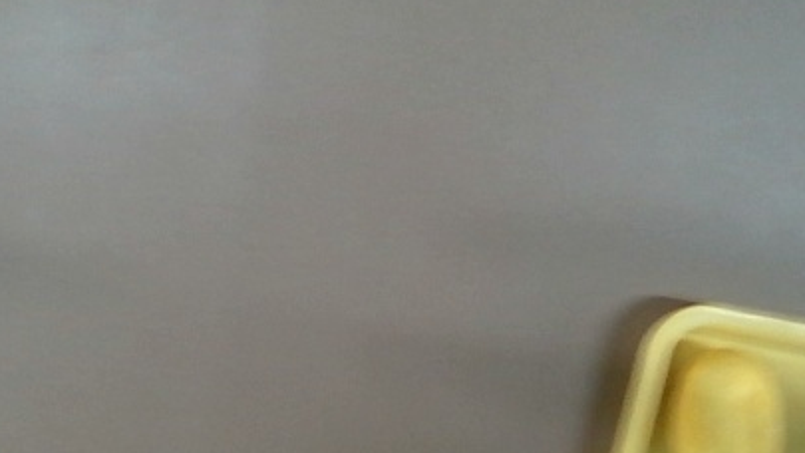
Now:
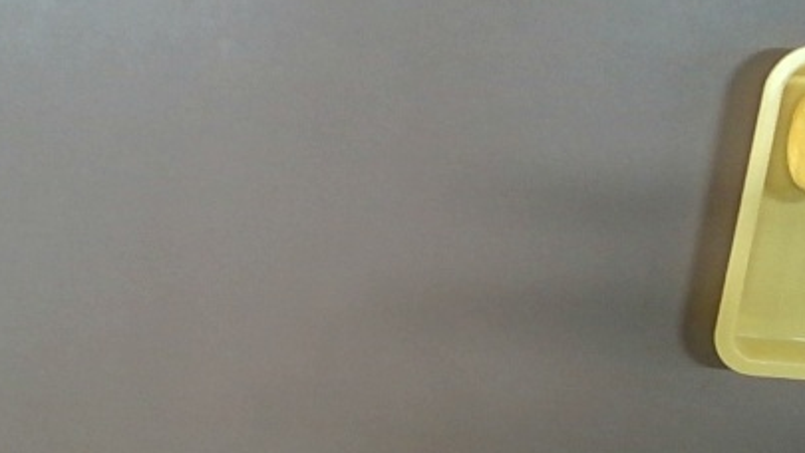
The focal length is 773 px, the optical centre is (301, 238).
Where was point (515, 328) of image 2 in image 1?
out of view
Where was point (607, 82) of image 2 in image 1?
[465, 312]
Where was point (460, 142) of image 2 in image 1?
[288, 358]
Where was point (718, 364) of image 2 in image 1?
out of view
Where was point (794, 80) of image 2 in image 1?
[686, 338]
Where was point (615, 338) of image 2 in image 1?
out of view
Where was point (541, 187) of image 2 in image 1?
[379, 423]
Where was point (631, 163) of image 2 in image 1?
[487, 409]
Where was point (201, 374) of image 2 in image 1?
out of view
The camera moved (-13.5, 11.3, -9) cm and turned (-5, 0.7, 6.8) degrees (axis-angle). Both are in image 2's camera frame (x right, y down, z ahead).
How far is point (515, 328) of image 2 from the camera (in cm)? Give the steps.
Match in image 1: out of view, so can't triangulate
Estimated depth ≈ 64.6 cm
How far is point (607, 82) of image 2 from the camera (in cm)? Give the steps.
Match in image 1: (465, 312)
Lens distortion: small
Corrected for the turn = (465, 312) rotated by (5, -0.7, -6.8) degrees = (458, 225)
Shift in x = 458 − 607 = -149 px
Pixels from centre = 458 − 301 = 157 px
Depth = (focal length × move right − pixels from centre × move ahead) / shift = (773 × (-13.5) − 157 × (-9)) / (-149) = (-10435.5 − (-1413)) / (-149) = -9022.5 / (-149) = 60.6 cm
